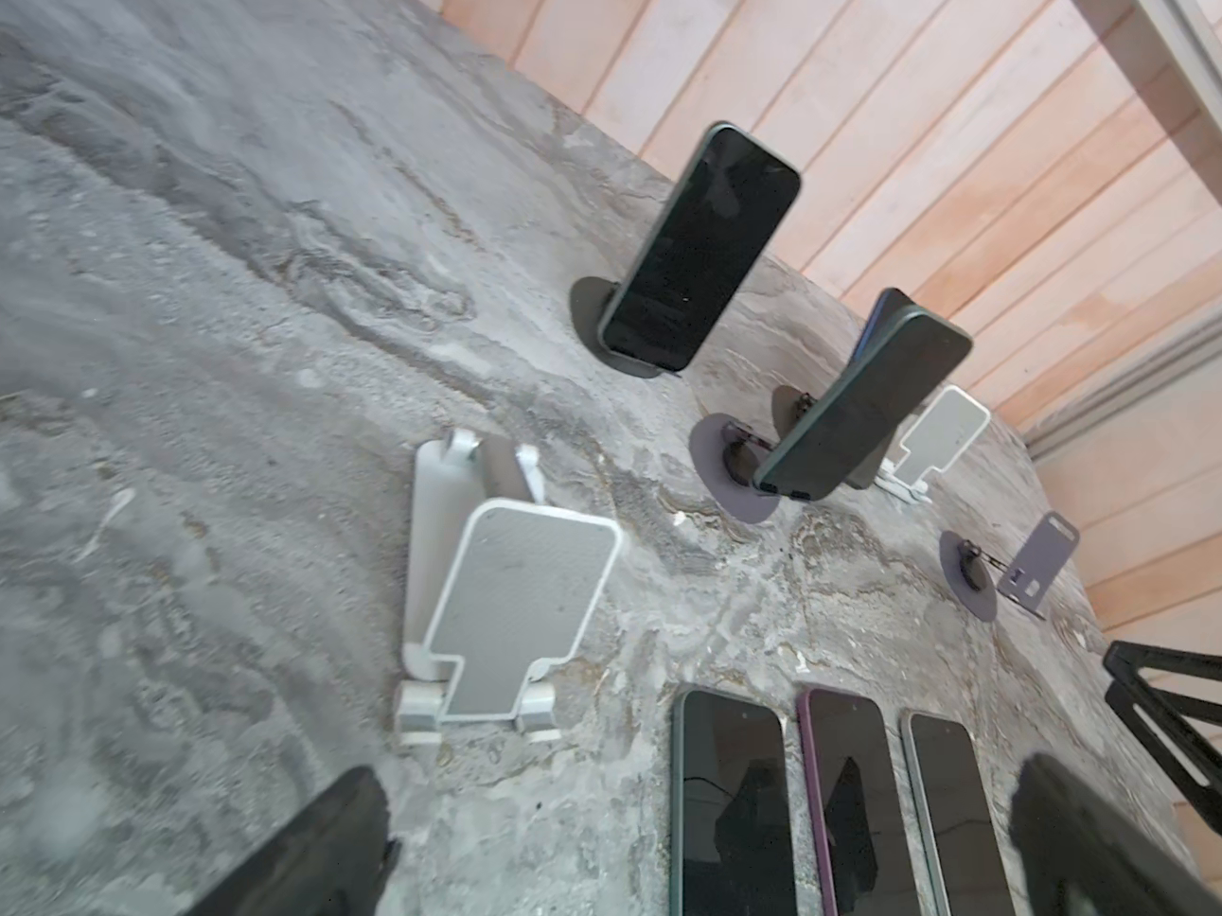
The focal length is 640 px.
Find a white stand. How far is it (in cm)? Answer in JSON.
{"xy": [511, 562], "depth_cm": 24.7}
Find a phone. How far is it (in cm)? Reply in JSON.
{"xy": [738, 187], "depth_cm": 37.1}
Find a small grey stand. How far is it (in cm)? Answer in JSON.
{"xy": [719, 431], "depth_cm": 48.1}
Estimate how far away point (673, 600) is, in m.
0.374
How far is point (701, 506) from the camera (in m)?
0.430
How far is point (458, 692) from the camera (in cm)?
25.8
